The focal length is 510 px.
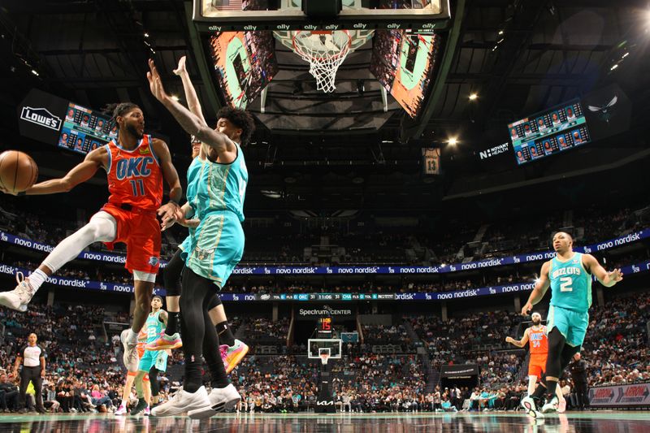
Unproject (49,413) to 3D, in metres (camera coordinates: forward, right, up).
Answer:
(11.40, -6.17, -4.40)

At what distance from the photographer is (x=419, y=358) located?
3353 centimetres

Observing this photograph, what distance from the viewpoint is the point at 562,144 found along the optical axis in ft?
83.5

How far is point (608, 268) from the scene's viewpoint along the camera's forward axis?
33.4 meters

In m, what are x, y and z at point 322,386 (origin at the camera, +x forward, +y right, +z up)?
(24.86, -0.14, -8.29)

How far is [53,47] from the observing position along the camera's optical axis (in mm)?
23078

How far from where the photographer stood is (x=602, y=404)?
49.3 feet

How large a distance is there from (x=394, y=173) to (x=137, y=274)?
112 feet

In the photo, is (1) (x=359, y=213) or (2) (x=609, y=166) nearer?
(2) (x=609, y=166)

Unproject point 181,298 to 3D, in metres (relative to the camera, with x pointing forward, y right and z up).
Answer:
(3.64, -1.03, -0.59)

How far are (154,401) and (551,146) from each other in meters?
22.8

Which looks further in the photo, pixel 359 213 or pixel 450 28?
pixel 359 213

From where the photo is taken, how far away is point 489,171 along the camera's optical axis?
37844mm

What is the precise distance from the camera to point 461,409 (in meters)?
24.3

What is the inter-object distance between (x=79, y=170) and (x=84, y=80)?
75.1 ft

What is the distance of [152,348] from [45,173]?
31738mm

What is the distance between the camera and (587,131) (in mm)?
24594

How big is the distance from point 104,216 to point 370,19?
15.0 ft

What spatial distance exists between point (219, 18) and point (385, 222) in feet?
121

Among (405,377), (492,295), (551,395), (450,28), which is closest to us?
(551,395)

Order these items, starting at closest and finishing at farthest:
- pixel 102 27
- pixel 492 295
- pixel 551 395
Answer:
pixel 551 395 < pixel 102 27 < pixel 492 295

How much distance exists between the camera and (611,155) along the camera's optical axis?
32.6 metres

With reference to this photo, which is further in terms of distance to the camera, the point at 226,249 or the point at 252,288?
the point at 252,288
